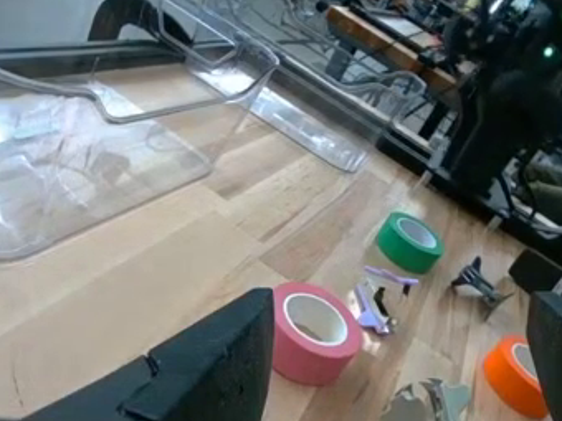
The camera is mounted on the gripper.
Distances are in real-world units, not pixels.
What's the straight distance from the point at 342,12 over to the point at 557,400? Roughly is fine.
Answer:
76 inches
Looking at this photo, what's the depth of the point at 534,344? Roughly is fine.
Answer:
4 inches
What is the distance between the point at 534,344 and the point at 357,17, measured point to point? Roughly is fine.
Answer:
80 inches
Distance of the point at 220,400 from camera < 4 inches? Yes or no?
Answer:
Yes
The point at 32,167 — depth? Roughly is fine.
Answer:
15 inches
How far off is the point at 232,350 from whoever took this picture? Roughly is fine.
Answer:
3 inches
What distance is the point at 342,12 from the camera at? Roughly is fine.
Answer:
74 inches
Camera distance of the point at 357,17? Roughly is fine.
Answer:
78 inches
